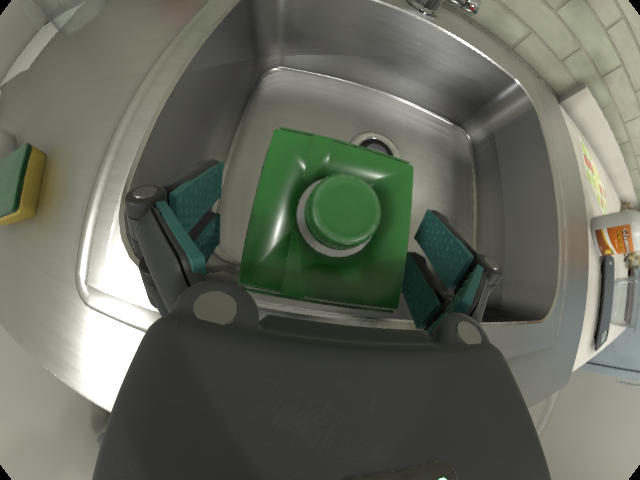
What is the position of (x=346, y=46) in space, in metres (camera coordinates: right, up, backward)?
(0.041, 0.302, -0.280)

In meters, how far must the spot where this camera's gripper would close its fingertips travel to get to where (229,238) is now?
0.206

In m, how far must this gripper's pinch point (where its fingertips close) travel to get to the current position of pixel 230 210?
0.212

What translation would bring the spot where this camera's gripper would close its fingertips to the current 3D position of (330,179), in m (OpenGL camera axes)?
(0.003, 0.012, 0.051)

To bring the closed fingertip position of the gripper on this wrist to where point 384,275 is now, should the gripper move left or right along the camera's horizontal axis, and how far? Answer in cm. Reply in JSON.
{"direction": "right", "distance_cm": 2.6}

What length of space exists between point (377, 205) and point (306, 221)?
2.6 cm

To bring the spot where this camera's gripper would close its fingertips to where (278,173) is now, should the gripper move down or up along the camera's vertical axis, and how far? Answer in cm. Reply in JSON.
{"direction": "up", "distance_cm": 1.8}

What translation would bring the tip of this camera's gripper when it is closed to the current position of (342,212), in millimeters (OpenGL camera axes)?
(7, 1, 51)

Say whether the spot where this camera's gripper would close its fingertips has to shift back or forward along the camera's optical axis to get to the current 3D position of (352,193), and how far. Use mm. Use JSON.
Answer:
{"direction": "back", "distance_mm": 50}

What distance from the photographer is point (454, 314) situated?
2.02 inches

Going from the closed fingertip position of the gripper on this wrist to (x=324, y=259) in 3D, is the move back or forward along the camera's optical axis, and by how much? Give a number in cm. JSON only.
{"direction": "back", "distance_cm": 3.9}

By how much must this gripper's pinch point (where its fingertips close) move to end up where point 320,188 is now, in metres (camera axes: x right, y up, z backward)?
(0.000, 0.009, 0.052)

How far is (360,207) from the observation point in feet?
0.260

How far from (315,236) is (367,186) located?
2.6cm

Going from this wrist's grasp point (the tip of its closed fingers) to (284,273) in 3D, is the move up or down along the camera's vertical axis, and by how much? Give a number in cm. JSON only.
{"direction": "down", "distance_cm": 2.1}

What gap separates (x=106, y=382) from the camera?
0.103m

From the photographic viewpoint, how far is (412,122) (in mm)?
370

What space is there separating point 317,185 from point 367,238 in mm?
25

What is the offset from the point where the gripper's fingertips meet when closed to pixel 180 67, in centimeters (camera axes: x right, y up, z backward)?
(-11.8, 13.7, -0.7)

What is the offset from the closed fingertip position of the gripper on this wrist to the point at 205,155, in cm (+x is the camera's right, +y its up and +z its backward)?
(-13.2, 8.9, -10.8)
